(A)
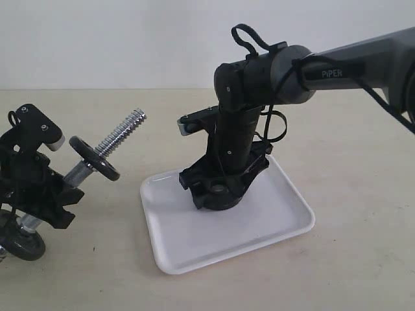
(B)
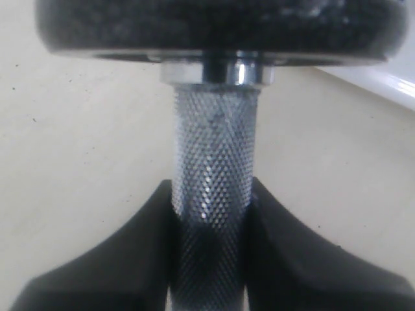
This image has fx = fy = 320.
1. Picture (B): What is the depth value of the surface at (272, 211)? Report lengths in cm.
9.6
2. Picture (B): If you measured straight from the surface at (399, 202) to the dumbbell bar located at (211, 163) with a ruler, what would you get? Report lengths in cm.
14.3
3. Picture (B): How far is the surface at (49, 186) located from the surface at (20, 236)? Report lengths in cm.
3.6
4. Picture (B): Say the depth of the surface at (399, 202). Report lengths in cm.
18.2
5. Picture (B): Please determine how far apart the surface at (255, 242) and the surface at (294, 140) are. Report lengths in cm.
11.8
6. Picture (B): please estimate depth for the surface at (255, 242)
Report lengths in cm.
9.4
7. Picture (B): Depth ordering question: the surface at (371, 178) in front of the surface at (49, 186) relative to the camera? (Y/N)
Y
